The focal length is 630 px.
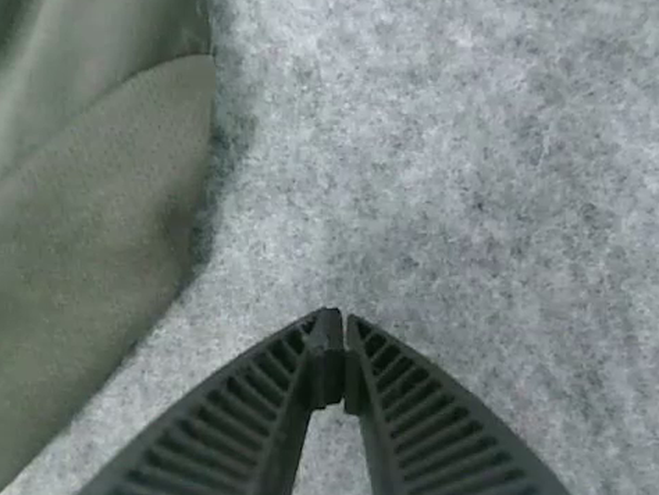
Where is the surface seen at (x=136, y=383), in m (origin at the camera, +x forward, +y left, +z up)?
(0.145, 0.043, -0.030)

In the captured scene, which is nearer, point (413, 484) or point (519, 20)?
point (413, 484)

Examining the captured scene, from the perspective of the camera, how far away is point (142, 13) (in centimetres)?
13.1

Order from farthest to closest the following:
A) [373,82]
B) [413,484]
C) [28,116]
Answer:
1. [373,82]
2. [28,116]
3. [413,484]

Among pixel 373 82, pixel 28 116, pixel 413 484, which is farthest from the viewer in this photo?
pixel 373 82

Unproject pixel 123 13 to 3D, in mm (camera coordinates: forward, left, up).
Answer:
(129, 41, 47)

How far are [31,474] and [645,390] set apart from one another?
0.135 metres

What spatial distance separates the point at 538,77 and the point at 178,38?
0.079 m

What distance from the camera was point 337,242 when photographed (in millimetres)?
141

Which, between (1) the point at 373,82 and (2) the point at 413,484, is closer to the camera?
(2) the point at 413,484

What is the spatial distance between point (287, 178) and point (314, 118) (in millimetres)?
15

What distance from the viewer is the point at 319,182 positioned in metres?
0.143

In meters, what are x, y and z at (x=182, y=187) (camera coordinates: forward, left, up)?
(0.127, 0.029, 0.012)

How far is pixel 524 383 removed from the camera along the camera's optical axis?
0.133m

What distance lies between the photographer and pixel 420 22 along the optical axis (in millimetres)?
142

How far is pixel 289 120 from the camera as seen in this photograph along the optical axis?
0.145m

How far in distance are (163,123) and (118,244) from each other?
2.5 cm

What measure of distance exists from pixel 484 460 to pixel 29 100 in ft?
0.334

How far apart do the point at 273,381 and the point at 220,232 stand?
45 millimetres

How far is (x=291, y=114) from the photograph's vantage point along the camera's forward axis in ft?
0.476

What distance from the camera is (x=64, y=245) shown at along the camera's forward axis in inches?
4.73

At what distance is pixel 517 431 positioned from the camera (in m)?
0.132

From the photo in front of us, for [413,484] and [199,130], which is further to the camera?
[199,130]
